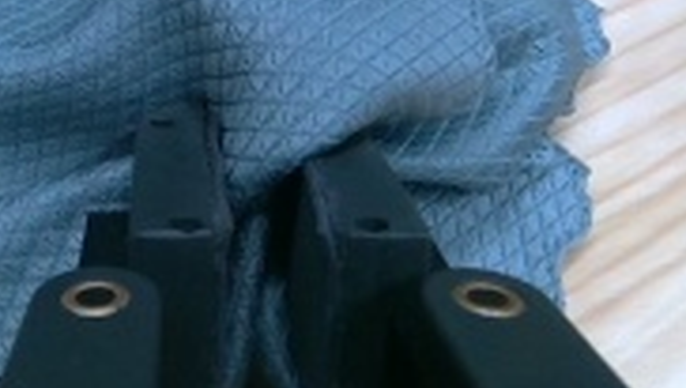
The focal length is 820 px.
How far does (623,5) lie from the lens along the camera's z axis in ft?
0.51

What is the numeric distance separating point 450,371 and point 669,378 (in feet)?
0.23

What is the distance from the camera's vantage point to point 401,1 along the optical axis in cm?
10.2

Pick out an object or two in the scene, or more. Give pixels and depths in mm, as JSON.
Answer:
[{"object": "cloth", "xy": [118, 32], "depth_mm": 97}]

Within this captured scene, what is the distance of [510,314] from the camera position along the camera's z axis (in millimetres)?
74

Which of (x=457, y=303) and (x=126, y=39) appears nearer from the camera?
(x=457, y=303)

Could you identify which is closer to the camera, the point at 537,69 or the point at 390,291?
the point at 390,291

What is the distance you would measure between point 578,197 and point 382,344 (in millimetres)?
51

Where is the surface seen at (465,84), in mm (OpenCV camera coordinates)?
(14, -13, 102)

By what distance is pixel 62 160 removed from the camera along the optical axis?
104 millimetres

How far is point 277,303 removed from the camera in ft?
0.30

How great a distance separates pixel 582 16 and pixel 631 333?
0.164ft

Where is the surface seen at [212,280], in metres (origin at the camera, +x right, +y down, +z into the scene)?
(-0.012, 0.008, 0.075)

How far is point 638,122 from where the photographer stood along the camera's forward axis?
5.67 inches

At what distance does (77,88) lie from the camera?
0.322ft

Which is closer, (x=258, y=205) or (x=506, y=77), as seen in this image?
(x=258, y=205)

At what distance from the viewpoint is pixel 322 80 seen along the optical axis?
0.302ft

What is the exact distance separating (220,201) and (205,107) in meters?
0.02
